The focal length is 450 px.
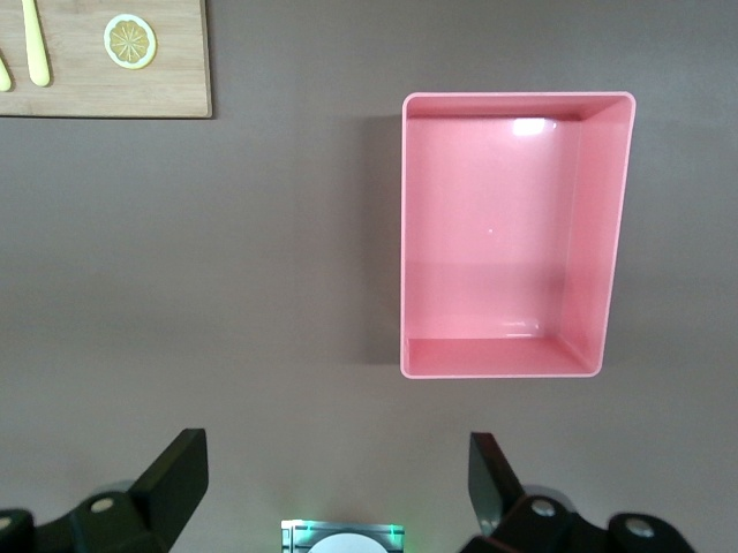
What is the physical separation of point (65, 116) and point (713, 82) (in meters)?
0.807

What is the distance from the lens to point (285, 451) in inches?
26.56

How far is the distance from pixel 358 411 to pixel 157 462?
55.3 cm

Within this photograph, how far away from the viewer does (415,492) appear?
69.2cm

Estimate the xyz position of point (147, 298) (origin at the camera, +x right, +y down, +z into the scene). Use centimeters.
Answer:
(-31.2, 2.9, 61.5)

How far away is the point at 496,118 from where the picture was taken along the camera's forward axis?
1.825ft

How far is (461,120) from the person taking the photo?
55.7cm

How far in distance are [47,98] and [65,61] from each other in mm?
51

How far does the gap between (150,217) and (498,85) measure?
47.7 centimetres

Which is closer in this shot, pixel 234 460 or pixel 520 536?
pixel 520 536

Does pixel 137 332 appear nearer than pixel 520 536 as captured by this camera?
No

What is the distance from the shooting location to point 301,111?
0.554m

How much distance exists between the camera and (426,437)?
0.668 m

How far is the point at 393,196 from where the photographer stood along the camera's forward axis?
1.903 ft

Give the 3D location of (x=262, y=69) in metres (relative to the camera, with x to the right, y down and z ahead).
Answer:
(-0.134, -0.256, 0.543)

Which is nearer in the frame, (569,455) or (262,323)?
(262,323)

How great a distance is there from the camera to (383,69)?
1.779ft
